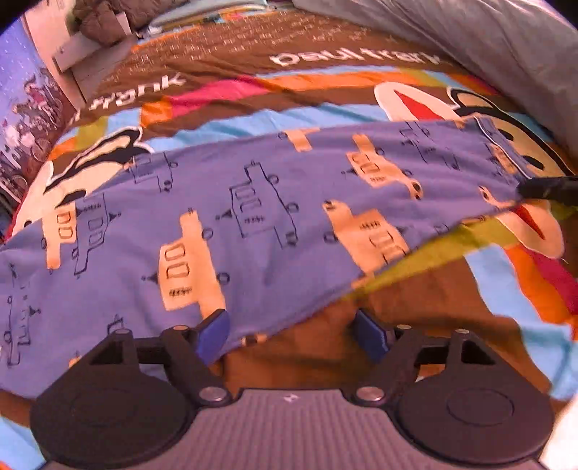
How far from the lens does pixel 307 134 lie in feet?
0.814

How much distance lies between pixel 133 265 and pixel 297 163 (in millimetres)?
161

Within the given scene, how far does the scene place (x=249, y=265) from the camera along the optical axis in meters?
0.170

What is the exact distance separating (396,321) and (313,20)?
93.7 cm

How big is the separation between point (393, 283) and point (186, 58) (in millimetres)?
646

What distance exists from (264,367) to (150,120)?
37.0cm

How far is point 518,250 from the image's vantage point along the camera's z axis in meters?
0.165

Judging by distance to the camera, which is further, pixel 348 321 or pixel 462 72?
pixel 462 72

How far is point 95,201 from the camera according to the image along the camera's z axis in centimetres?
20.1

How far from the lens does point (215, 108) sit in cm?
31.0

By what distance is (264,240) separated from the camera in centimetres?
18.1

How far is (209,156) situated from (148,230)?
0.095m

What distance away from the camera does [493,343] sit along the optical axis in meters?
0.123

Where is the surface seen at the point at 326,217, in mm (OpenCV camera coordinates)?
(24, -24, 190)

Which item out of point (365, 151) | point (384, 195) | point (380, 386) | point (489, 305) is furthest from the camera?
point (365, 151)

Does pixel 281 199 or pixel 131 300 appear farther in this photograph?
pixel 281 199

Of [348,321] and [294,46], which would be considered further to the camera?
[294,46]

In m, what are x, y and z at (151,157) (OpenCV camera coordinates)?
(-0.143, -0.095, 0.233)

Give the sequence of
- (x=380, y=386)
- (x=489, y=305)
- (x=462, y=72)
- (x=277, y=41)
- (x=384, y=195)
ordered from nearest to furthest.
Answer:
(x=380, y=386) < (x=489, y=305) < (x=384, y=195) < (x=462, y=72) < (x=277, y=41)

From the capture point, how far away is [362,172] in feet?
0.722

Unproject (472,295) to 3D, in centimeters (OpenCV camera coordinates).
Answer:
(11.7, 2.9, 14.4)

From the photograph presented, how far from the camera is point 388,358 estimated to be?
0.078m

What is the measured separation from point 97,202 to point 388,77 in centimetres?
44.6
